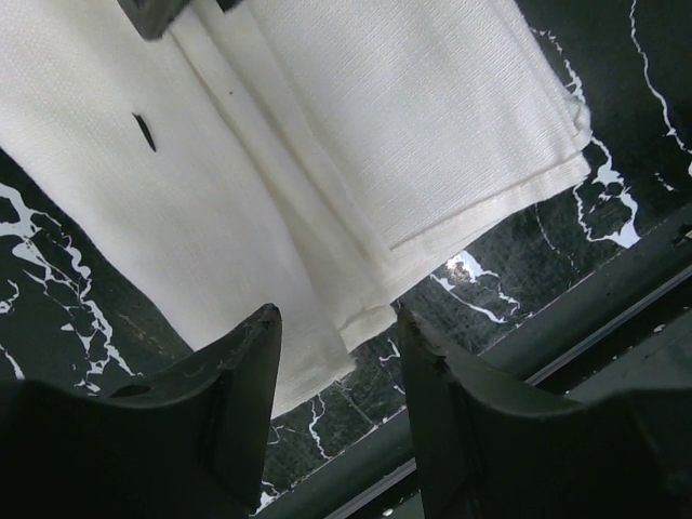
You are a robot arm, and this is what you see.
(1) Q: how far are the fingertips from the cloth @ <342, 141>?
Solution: About 64 mm.
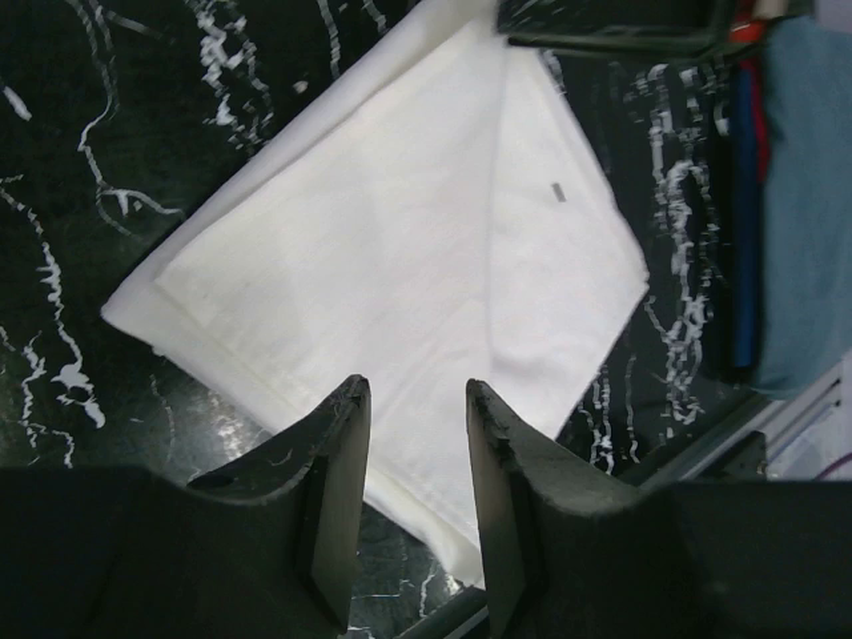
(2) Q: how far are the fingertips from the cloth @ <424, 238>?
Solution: About 119 mm.
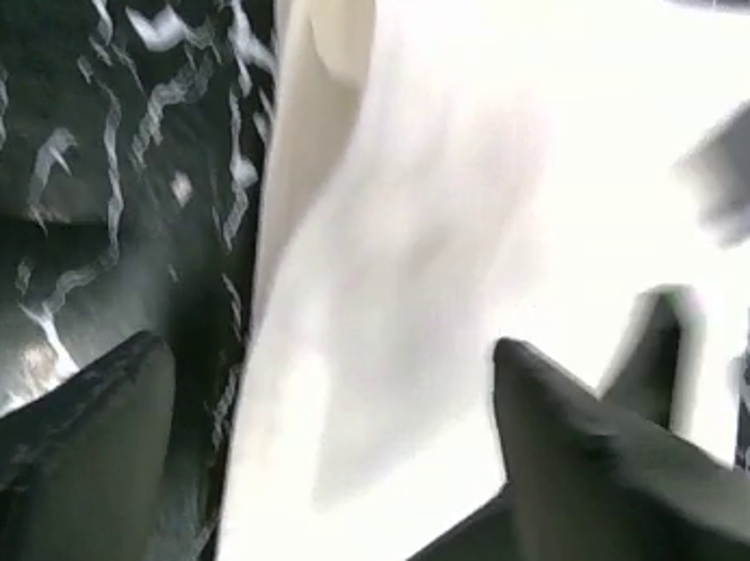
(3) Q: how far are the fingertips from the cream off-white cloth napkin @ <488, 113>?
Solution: About 189 mm.
